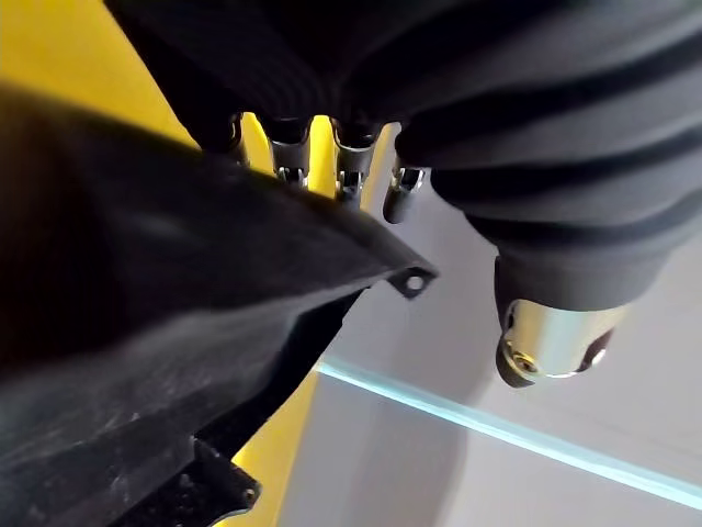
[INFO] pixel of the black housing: (x=144, y=286)
